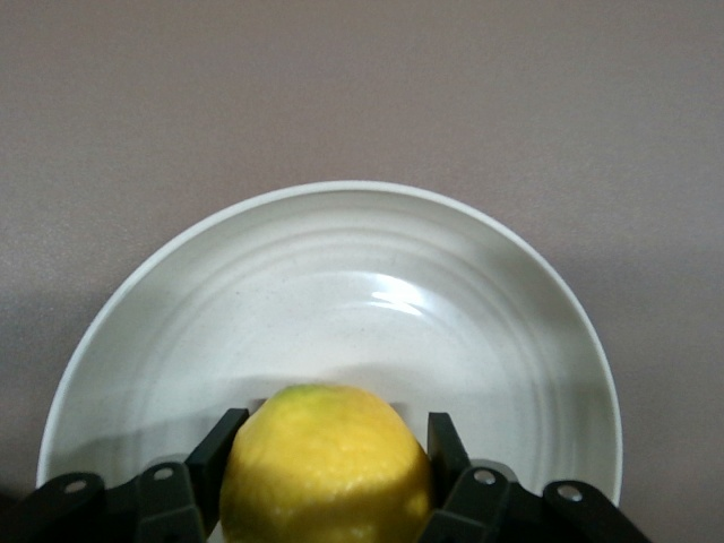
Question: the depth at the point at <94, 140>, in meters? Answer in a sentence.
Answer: The estimated depth of the point at <94, 140> from the camera is 0.16 m.

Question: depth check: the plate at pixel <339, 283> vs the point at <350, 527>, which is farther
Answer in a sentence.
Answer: Between the plate at pixel <339, 283> and the point at <350, 527>, the object deeper in the scene is the plate at pixel <339, 283>.

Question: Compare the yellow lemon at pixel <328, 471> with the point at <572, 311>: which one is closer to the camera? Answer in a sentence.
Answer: Of the yellow lemon at pixel <328, 471> and the point at <572, 311>, the one in front from the camera's view is the yellow lemon at pixel <328, 471>.

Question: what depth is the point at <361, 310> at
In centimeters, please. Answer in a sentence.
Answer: The distance from the camera to the point at <361, 310> is 16 cm.

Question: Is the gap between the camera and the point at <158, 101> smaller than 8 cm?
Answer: nope

